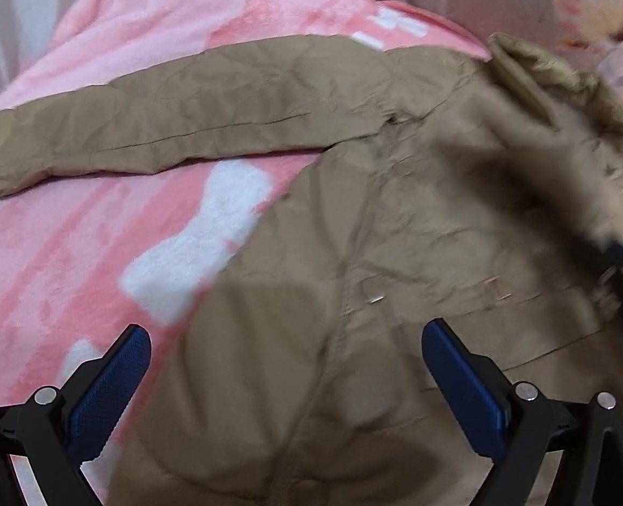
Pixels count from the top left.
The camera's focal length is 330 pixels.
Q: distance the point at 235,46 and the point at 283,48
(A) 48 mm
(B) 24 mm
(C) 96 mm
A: A
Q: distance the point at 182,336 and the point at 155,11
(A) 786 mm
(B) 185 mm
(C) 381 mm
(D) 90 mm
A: C
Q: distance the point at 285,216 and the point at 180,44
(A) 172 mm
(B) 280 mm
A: B
